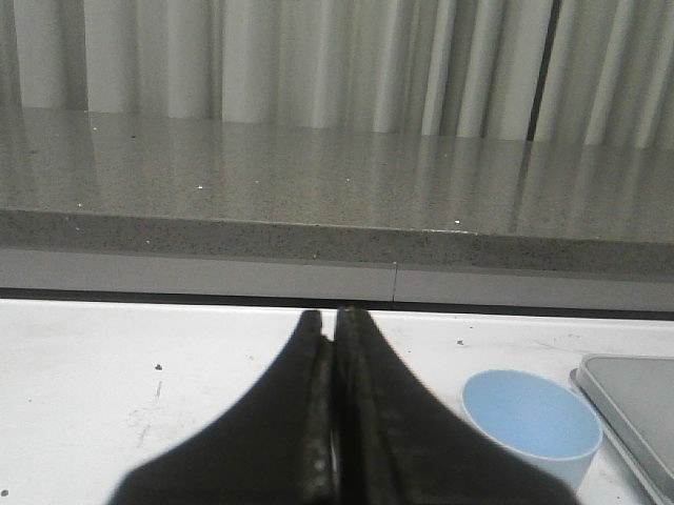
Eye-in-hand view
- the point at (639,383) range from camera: 40.3 cm
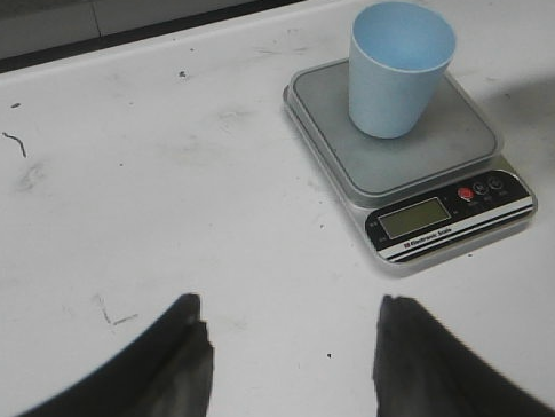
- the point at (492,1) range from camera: 62.1 cm
